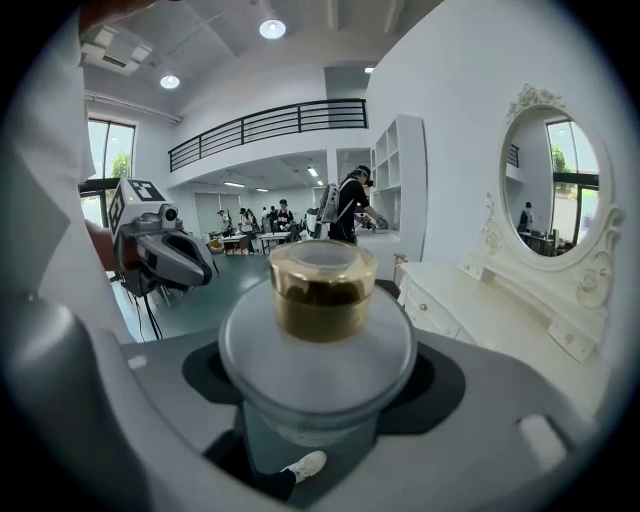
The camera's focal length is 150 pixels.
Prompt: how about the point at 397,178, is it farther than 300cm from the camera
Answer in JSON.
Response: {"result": false}

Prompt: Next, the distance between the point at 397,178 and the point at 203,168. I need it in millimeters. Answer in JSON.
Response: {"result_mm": 5409}

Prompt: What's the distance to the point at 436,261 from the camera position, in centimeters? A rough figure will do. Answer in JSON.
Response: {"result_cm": 113}

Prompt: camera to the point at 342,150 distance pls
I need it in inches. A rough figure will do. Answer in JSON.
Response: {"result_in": 124}

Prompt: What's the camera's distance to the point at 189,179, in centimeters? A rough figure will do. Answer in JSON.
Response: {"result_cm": 383}

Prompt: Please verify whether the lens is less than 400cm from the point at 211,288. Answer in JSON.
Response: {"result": true}

